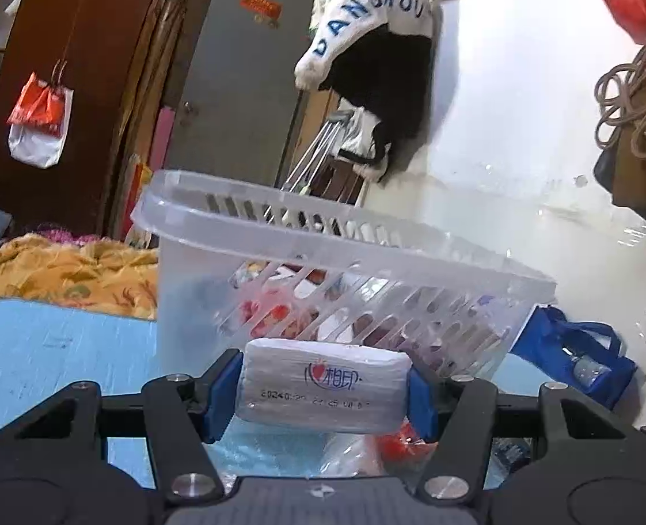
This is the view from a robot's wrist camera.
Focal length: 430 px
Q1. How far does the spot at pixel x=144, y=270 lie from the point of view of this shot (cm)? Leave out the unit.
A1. 107.7

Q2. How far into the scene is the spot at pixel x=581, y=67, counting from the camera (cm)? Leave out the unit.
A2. 82.3

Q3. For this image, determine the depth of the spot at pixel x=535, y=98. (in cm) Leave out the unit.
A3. 95.8

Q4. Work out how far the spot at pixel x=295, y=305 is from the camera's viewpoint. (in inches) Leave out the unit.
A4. 8.5

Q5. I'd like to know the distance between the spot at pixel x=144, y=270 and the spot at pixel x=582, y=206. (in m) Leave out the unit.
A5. 1.087

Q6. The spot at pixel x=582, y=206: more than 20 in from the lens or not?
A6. Yes.

